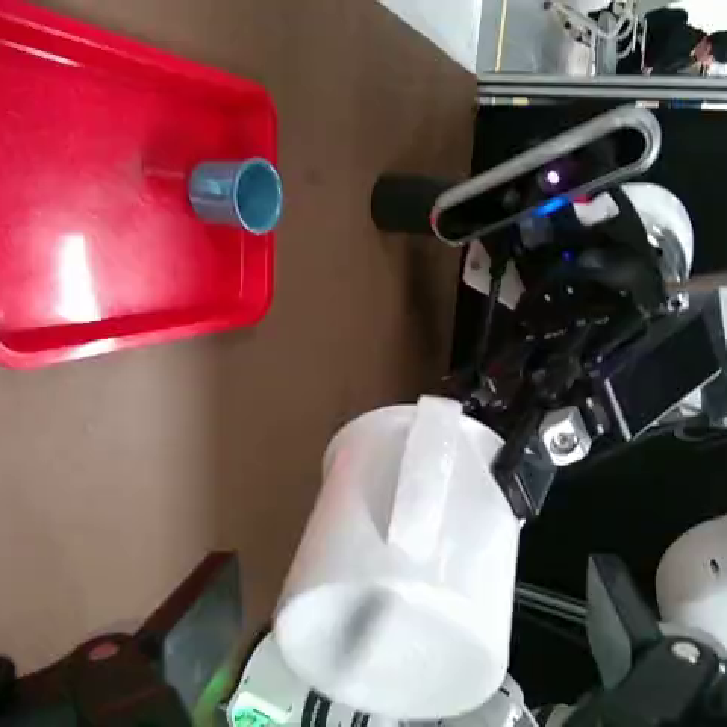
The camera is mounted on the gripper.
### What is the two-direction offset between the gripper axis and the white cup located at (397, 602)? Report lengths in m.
left 0.011 meters / down 0.036 meters

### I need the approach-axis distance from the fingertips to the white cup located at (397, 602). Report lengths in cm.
4.5 centimeters

